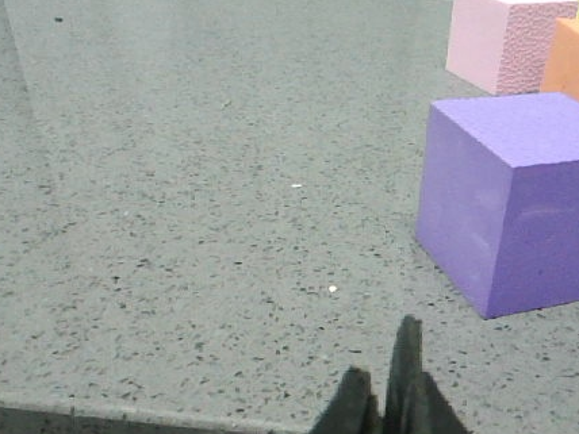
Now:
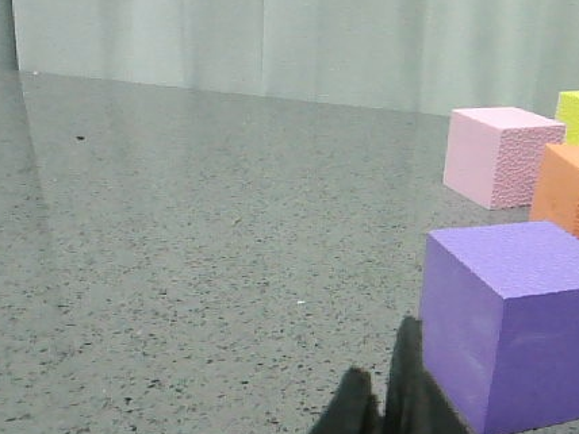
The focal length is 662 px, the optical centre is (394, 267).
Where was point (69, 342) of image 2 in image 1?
[52, 222]
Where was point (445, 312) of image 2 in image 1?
[448, 189]
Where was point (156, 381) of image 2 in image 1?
[145, 261]
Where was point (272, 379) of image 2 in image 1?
[267, 260]
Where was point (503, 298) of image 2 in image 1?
[512, 167]
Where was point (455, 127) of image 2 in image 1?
[459, 5]
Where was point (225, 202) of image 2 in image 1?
[214, 85]
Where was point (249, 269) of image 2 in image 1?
[241, 153]
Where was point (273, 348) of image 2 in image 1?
[268, 230]
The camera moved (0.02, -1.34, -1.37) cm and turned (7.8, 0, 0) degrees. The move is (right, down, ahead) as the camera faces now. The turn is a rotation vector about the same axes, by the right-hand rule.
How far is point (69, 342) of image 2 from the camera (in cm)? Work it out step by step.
In image 1: (52, 222)
Lens distortion: small
With the camera's turn undone = (52, 222) rotated by (-7.8, 0, 0) degrees = (52, 312)
Shift in y = 312 - 342 = -30 px
Pixels from centre = 312 - 267 = 45 px
Depth = (focal length × move down - pixels from centre × move ahead) / shift = (662 × (-1.34) - 45 × (-1.37)) / (-30) = (-887.08 - (-61.65)) / (-30) = -825.43 / (-30) = 27.5 cm
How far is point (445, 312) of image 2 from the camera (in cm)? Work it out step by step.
In image 1: (448, 189)
Lens distortion: small
With the camera's turn undone = (448, 189) rotated by (-7.8, 0, 0) degrees = (448, 279)
Shift in y = 279 - 312 = -33 px
Pixels from centre = 279 - 267 = 12 px
Depth = (focal length × move down - pixels from centre × move ahead) / shift = (662 × (-1.34) - 12 × (-1.37)) / (-33) = (-887.08 - (-16.44)) / (-33) = -870.64 / (-33) = 26.4 cm
